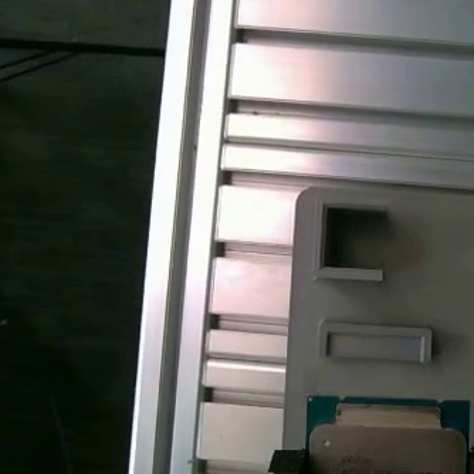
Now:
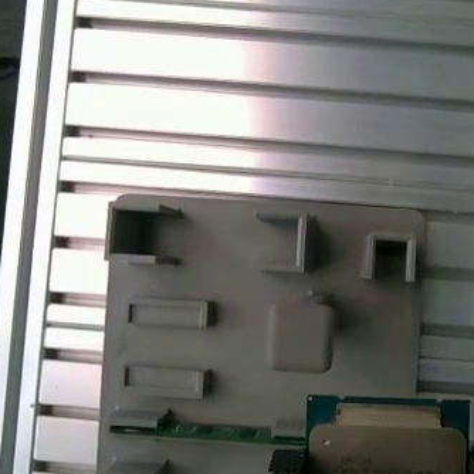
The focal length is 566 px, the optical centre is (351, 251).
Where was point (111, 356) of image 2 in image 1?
[296, 399]
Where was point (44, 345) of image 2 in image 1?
[204, 383]
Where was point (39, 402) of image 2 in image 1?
[196, 457]
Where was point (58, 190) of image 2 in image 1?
[220, 183]
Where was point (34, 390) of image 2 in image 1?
[192, 442]
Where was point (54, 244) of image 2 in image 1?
[215, 252]
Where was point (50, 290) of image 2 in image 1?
[210, 311]
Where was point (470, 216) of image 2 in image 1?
out of view
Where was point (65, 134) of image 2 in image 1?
[229, 109]
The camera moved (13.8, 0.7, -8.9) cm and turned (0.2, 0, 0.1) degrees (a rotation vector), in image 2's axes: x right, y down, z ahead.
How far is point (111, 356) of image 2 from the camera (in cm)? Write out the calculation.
Match in image 1: (296, 399)
Lens distortion: small
Without the rotation = (296, 399) rotated by (-0.2, 0, -0.1) degrees = (296, 401)
Shift in x = 296 − 111 = 185 px
Pixels from centre = 296 − 351 = -55 px
Depth = (focal length × move right − pixels from centre × move ahead) ÷ shift = (566 × 13.8 − (-55) × (-8.9)) ÷ 185 = (7810.8 − 489.5) ÷ 185 = 7321.3 ÷ 185 = 39.6 cm
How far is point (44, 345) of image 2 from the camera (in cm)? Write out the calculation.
Match in image 1: (204, 383)
Lens distortion: small
Without the rotation = (204, 383) rotated by (-0.2, 0, -0.1) degrees = (204, 385)
Shift in x = 204 − 44 = 160 px
Pixels from centre = 204 − 351 = -147 px
Depth = (focal length × move right − pixels from centre × move ahead) ÷ shift = (566 × 13.8 − (-147) × (-8.9)) ÷ 160 = (7810.8 − 1308.3) ÷ 160 = 6502.5 ÷ 160 = 40.6 cm
